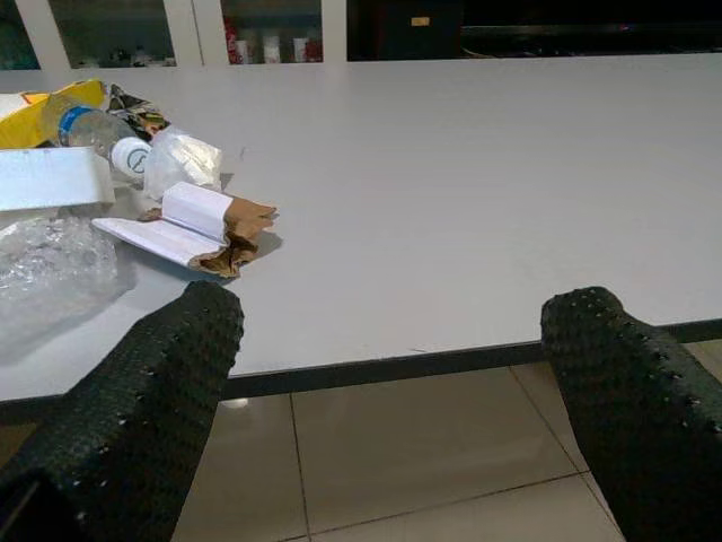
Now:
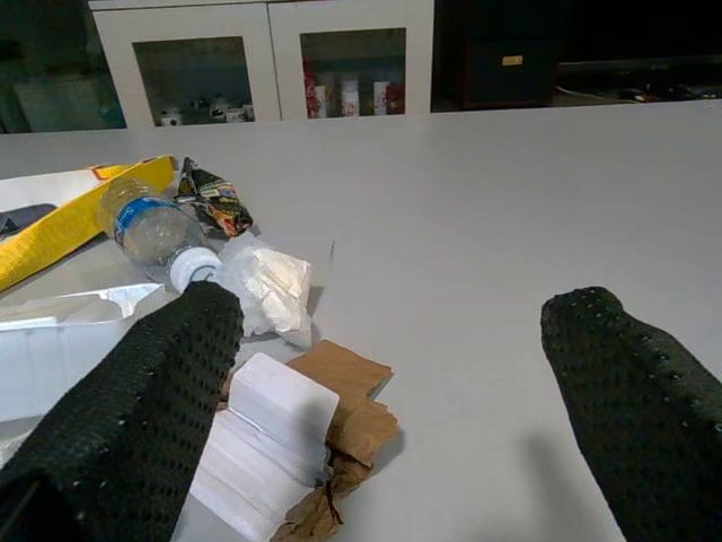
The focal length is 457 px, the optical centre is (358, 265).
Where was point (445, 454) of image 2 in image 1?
[307, 245]
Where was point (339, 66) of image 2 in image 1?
[259, 21]
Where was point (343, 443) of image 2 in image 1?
[237, 231]
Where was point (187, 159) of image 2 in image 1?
[114, 86]
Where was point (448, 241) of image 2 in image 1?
[333, 144]
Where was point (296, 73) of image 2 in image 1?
[217, 29]
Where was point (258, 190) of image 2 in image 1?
[181, 116]
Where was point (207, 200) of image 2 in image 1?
[135, 114]
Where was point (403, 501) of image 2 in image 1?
[277, 264]
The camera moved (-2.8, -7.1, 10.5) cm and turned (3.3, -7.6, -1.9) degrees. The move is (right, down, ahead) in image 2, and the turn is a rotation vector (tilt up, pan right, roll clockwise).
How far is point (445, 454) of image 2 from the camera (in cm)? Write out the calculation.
Same point in image 1: (307, 245)
Lens distortion: small
With the camera's turn undone = (307, 245) rotated by (-3.3, 7.6, 1.9) degrees = (368, 271)
Parallax in y = 271 − 454 = -183 px
Pixels from centre = 271 − 265 = 6 px
Depth = (focal length × move down − pixels from centre × move ahead) ÷ parallax = (457 × (-7.1) − 6 × 10.5) ÷ (-183) = (-3244.7 − 63) ÷ (-183) = -3307.7 ÷ (-183) = 18.1 cm
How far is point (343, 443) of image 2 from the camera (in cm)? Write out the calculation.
Same point in image 1: (237, 231)
Lens distortion: small
With the camera's turn undone = (237, 231) rotated by (-3.3, 7.6, 1.9) degrees = (301, 255)
Parallax in y = 255 − 443 = -188 px
Pixels from centre = 255 − 265 = -10 px
Depth = (focal length × move down − pixels from centre × move ahead) ÷ parallax = (457 × (-7.1) − (-10) × 10.5) ÷ (-188) = (-3244.7 − (-105)) ÷ (-188) = -3139.7 ÷ (-188) = 16.7 cm
